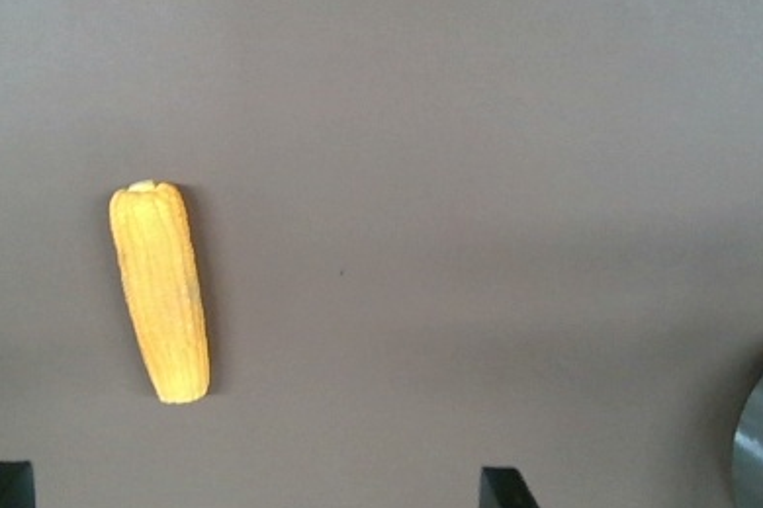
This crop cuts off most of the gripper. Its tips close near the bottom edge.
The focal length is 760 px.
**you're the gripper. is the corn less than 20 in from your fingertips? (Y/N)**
Y

